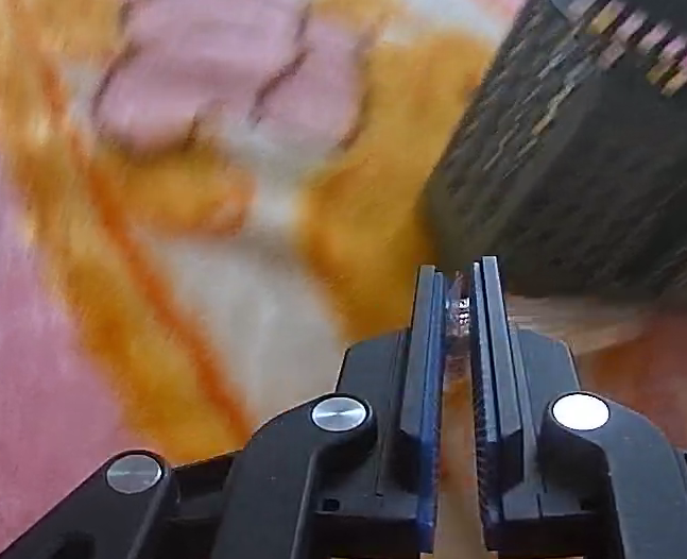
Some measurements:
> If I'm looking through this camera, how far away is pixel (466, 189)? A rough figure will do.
10 inches or so.
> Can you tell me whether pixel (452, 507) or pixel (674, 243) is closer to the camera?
Pixel (452, 507) is closest.
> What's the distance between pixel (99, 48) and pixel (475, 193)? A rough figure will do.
That's roughly 7 inches.
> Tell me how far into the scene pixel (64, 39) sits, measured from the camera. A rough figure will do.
The camera is 11 inches from pixel (64, 39).
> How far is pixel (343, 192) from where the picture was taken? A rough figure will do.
11 inches.
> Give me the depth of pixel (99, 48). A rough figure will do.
Depth: 11 inches.
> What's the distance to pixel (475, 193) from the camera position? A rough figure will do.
The depth is 10 inches.
